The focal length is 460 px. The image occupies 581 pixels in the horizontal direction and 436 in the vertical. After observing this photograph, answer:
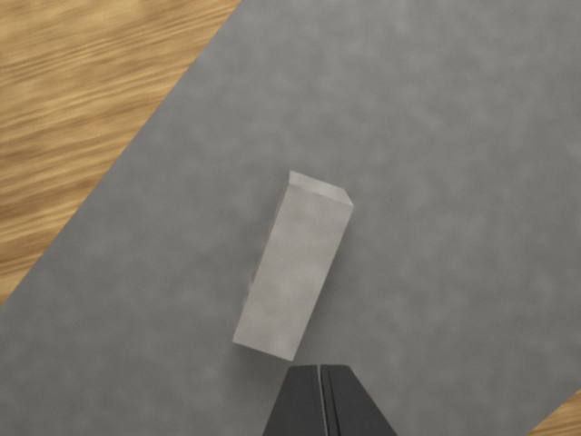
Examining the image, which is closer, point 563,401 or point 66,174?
point 66,174

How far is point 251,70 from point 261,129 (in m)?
0.031

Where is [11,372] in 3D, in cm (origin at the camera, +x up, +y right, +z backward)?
(-9.7, -17.4, -28.9)

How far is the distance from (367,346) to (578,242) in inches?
5.36

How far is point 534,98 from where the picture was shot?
0.248 meters

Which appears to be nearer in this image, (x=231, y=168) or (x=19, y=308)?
(x=231, y=168)

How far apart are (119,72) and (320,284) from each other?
15.4 cm

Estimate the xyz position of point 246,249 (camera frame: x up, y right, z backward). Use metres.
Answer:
(-0.018, -0.026, -0.269)

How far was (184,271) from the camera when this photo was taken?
10.73 inches

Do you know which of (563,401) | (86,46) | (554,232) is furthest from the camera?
(563,401)

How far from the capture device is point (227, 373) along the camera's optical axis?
28.8cm

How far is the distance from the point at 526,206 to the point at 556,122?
4.8cm

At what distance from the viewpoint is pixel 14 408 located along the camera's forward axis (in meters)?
0.295

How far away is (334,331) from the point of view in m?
0.281

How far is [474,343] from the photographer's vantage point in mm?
282

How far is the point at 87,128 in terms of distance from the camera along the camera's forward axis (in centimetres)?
25.4

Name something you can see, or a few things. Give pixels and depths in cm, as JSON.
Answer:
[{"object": "block", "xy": [292, 265], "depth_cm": 22.3}]

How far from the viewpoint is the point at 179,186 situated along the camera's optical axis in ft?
0.855
